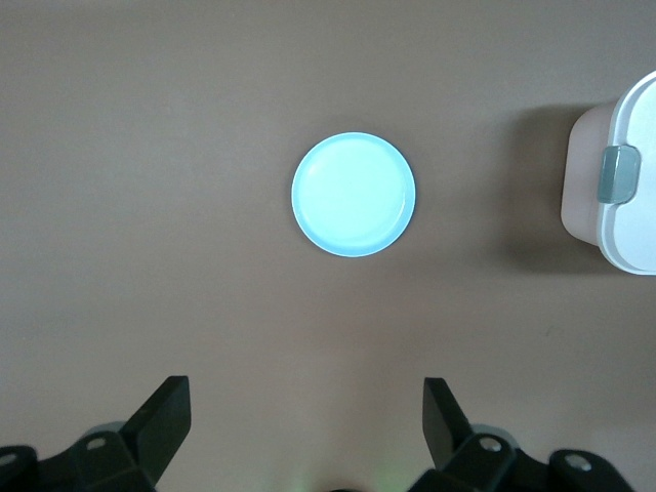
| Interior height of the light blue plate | 0.4 inches |
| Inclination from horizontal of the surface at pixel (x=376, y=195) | 2° |
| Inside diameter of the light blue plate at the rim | 6.7 inches |
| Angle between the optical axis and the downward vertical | 11° |
